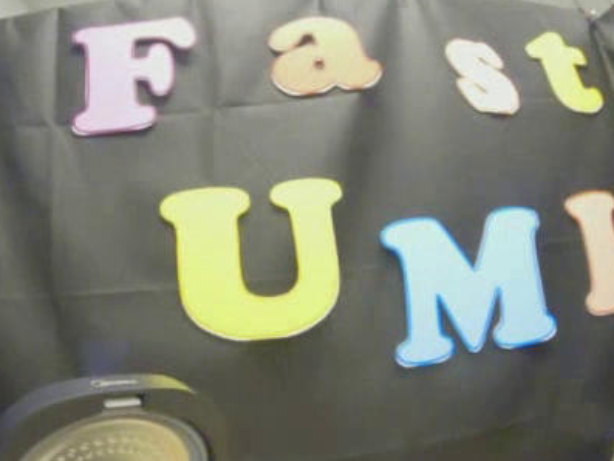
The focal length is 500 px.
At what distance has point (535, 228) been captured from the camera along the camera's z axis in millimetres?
1054

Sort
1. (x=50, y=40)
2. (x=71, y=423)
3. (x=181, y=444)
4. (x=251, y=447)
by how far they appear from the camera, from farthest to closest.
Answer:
(x=50, y=40) → (x=251, y=447) → (x=181, y=444) → (x=71, y=423)

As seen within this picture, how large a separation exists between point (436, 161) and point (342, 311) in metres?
0.430

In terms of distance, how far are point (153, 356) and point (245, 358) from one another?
170 millimetres

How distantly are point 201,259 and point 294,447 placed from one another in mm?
447

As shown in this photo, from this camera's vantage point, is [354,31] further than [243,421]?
Yes

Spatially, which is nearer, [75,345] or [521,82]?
[75,345]

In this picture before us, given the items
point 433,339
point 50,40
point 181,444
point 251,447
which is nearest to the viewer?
point 181,444

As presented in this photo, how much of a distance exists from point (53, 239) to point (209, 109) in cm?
47.6

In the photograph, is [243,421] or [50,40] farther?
[50,40]

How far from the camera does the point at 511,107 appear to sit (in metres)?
1.159

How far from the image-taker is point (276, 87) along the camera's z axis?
3.640ft

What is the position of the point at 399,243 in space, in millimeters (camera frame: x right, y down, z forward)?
(190, 28, 989)

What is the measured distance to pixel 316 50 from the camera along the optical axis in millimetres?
1168

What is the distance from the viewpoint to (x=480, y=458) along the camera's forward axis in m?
0.903

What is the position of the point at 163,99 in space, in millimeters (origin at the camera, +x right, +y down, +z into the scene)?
(-315, -345, 1067)

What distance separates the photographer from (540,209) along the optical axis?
107.0 cm

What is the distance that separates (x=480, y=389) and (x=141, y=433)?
75.2 centimetres

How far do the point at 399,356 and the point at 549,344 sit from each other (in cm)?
38.2

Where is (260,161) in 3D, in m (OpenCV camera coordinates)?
(-0.093, -0.163, 1.026)

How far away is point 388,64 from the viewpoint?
1.168 metres

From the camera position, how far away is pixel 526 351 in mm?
982

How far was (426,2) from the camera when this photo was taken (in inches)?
50.37
